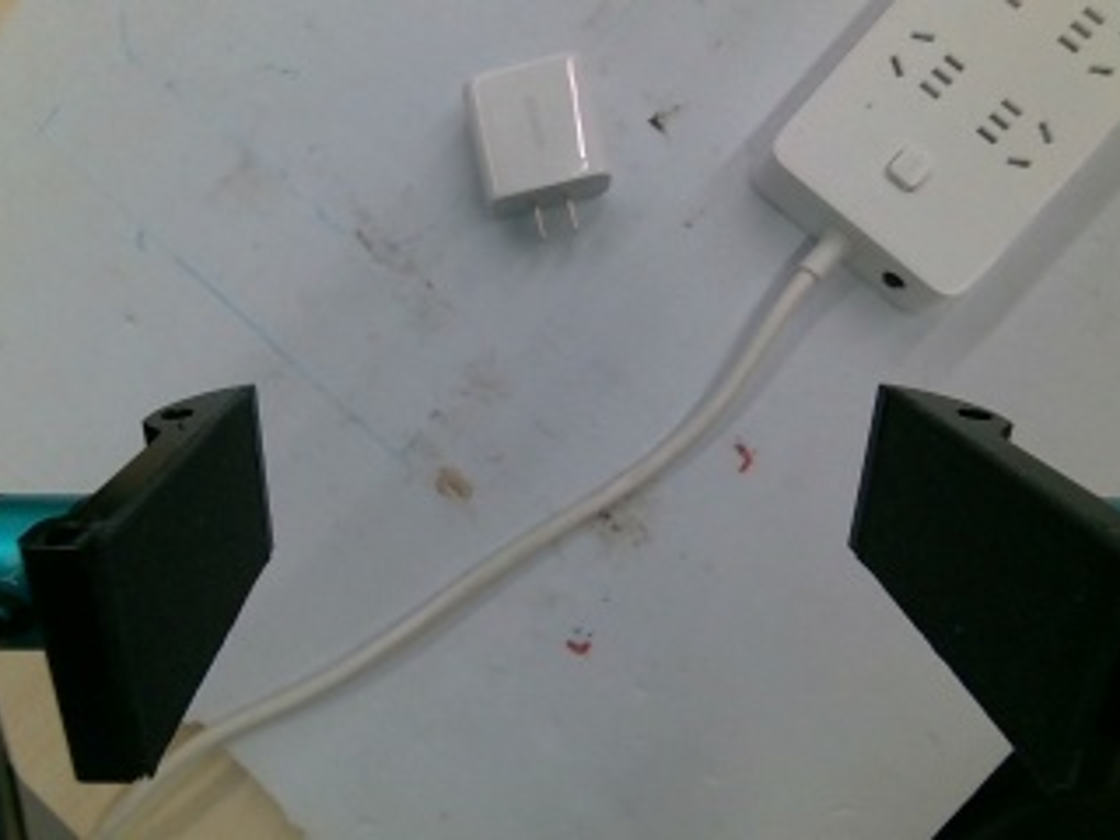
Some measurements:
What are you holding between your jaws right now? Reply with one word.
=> Nothing
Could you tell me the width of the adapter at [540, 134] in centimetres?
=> 4.4
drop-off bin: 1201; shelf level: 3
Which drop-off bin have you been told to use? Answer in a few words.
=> Bin 1201
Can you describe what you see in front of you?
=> A white plug-in charger and a white power strip with its cable lie on a pale, marked surface, with two black gripper jaws on either side of the view.
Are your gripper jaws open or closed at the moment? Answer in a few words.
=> They are open
